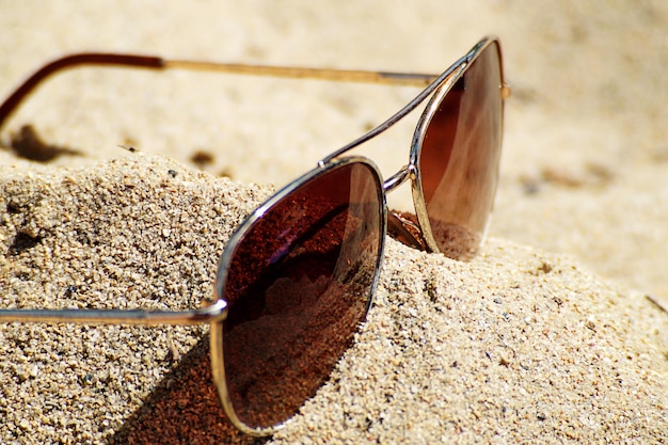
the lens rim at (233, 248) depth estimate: 179 mm
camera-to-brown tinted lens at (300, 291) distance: 195 mm
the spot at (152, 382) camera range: 196 mm
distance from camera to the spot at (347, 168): 198 mm
